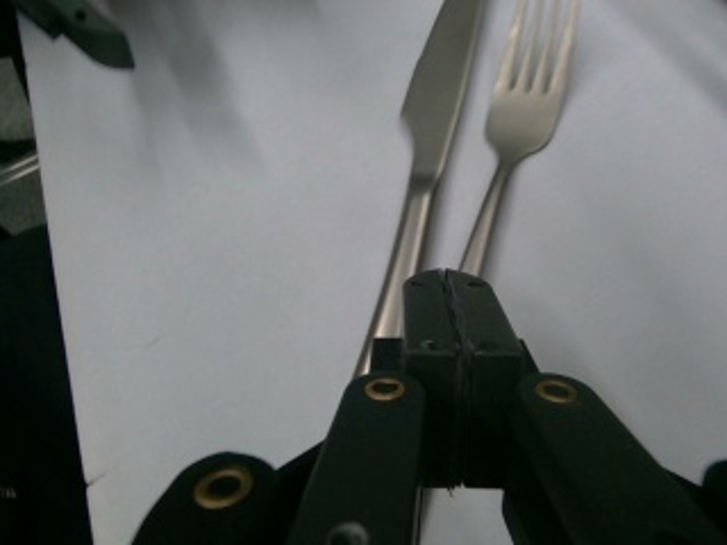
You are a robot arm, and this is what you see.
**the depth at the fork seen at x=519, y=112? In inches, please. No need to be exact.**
7

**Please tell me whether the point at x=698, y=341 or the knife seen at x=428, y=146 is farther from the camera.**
knife seen at x=428, y=146

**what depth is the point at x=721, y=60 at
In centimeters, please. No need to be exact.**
16

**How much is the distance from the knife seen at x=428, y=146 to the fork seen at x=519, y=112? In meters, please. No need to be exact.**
0.03

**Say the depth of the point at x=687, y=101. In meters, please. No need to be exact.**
0.15

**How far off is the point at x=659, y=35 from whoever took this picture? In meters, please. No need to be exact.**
0.17

